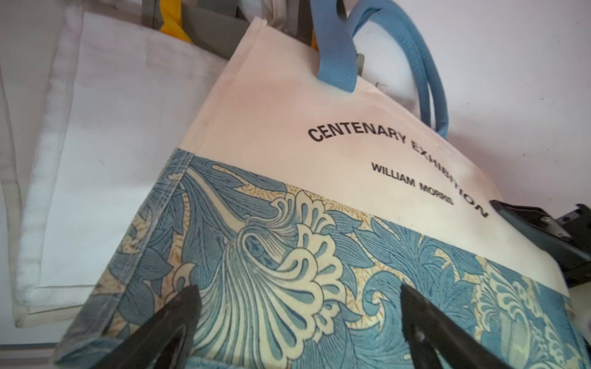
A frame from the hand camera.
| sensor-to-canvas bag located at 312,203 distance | 5.7 inches. |
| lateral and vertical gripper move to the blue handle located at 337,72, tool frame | 1.5 inches to the right, then 3.4 inches up. |
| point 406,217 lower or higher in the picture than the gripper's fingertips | Higher. |
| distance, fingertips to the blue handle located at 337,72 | 7.3 inches. |
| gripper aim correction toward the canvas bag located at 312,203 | 0.4 inches to the right, then 0.4 inches up. |
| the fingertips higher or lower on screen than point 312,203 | Lower. |
